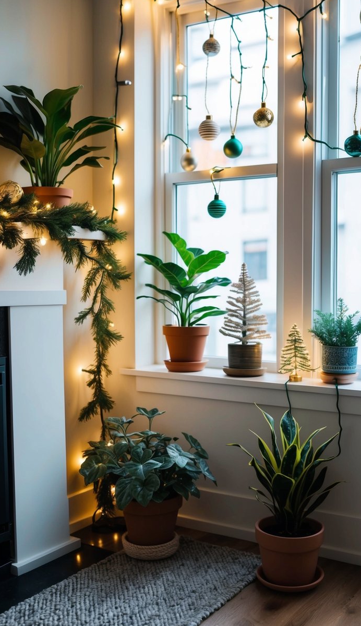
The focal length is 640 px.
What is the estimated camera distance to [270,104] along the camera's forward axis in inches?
117

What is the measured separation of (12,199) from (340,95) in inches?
59.0

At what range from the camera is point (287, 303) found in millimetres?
2870

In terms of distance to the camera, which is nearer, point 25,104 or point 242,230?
point 25,104

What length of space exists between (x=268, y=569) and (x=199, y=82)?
2.29 metres

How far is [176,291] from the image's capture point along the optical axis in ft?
10.3

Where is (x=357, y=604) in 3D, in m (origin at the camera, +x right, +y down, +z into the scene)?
(0.62, 1.02, 2.26)

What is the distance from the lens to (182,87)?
3.24 m

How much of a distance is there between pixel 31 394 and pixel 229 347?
909 millimetres

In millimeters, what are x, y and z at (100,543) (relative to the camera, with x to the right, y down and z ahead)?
(-353, 1016, 2832)

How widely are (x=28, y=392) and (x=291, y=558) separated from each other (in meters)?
1.20

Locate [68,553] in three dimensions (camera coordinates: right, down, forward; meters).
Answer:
(-0.47, 1.02, 2.73)

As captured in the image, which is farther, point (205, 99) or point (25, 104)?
point (205, 99)

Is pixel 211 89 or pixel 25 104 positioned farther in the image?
pixel 211 89

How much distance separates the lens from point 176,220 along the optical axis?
3283 millimetres

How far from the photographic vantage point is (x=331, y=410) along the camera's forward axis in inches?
103

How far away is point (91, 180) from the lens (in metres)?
3.20

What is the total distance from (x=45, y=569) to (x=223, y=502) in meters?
0.82

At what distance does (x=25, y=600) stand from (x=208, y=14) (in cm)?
272

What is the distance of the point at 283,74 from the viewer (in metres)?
2.85

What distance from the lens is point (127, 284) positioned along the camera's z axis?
312 cm
